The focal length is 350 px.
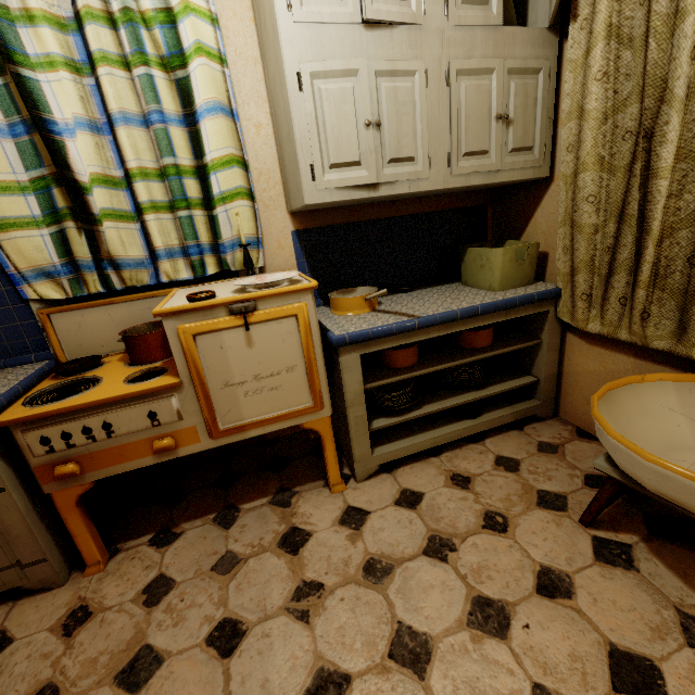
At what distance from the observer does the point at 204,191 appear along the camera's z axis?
1.70 m

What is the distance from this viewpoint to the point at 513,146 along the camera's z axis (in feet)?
5.47

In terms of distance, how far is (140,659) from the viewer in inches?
45.4

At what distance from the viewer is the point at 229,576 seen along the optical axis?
1.40 m

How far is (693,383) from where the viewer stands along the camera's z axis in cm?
133

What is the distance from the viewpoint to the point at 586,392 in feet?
6.24

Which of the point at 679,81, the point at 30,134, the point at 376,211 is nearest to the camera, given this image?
the point at 679,81

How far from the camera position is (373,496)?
5.57 feet

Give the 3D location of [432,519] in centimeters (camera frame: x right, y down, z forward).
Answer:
(38, 76, 153)

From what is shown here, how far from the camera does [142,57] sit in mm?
1461

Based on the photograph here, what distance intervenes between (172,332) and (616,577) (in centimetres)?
182

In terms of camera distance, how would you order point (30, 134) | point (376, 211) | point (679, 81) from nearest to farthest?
point (679, 81) < point (30, 134) < point (376, 211)

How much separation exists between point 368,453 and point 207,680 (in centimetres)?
100

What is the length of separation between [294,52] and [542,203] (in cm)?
144

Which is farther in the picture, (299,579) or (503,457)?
(503,457)

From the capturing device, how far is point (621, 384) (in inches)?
53.5

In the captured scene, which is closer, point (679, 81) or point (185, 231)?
point (679, 81)

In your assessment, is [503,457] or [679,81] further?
[503,457]

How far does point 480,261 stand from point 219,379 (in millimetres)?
1500

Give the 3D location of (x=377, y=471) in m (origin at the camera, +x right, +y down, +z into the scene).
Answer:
(0.16, 0.67, 1.86)

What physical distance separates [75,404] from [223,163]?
1.21m

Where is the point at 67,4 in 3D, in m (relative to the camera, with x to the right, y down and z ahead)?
(-1.12, -1.37, 1.39)

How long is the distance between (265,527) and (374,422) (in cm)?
71
